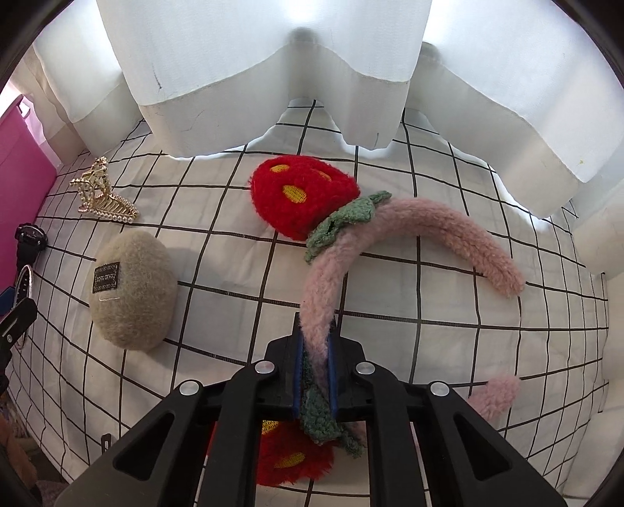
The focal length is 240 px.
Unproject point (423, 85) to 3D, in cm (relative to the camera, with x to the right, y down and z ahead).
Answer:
(10.6, -17.2, 16.3)

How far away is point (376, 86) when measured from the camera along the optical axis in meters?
0.12

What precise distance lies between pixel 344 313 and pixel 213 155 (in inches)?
6.64

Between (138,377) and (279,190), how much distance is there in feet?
0.50

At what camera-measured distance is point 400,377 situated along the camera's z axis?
121 millimetres

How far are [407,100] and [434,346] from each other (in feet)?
0.76

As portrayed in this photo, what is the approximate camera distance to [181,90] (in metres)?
0.11

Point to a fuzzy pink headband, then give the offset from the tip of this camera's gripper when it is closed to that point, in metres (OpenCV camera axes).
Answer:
[429,226], offset (0.075, -0.062, 0.013)

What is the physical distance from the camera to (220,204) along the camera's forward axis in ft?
0.53

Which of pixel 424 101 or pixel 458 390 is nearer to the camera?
pixel 458 390

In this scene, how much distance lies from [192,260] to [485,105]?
0.26 m

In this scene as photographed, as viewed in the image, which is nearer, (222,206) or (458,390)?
(458,390)

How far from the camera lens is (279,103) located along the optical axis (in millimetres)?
177

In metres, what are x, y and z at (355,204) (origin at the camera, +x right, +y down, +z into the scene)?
(0.022, -0.031, 0.119)

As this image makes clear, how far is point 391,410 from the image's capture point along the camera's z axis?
0.06m

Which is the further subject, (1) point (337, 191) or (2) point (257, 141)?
(2) point (257, 141)

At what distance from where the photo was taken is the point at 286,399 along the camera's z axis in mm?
66

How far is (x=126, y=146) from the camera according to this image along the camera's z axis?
0.20m
